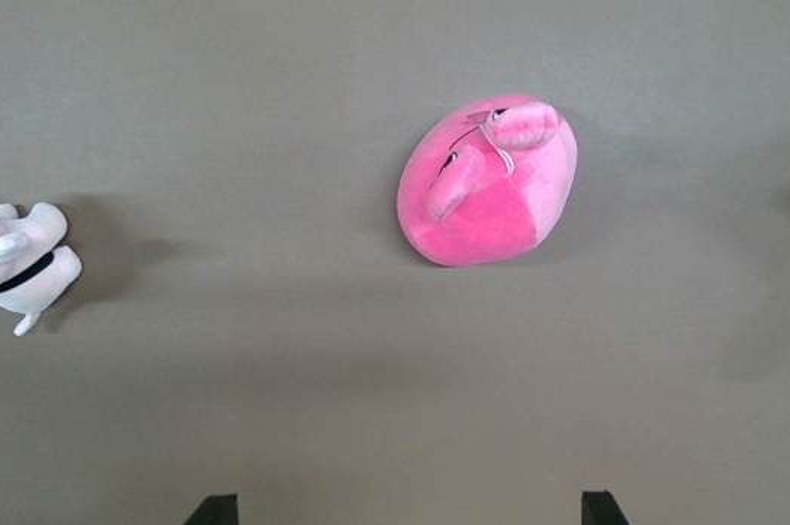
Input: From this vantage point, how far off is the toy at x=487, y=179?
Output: 18.9 inches.
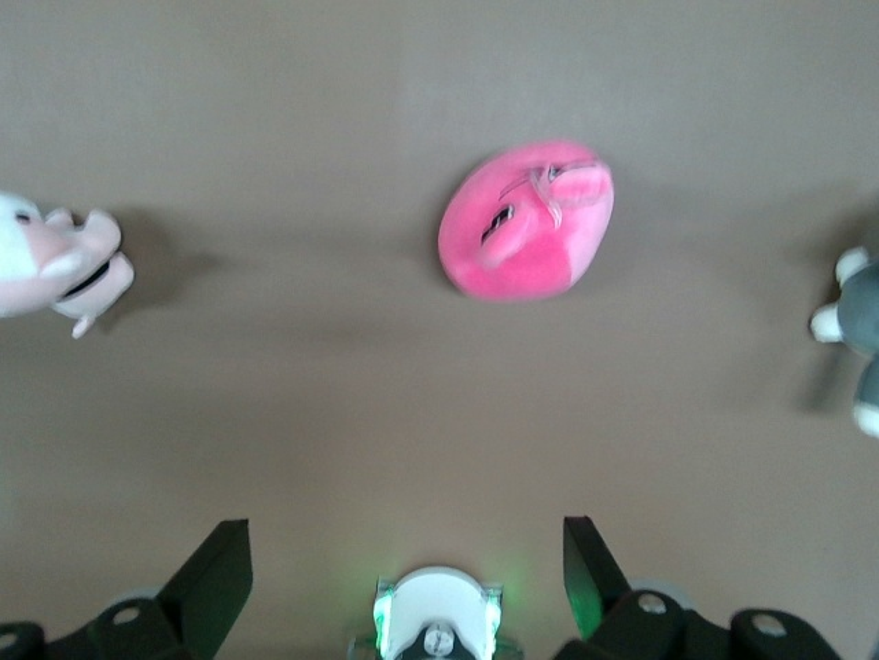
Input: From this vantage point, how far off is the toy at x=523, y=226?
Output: 17.3 inches.
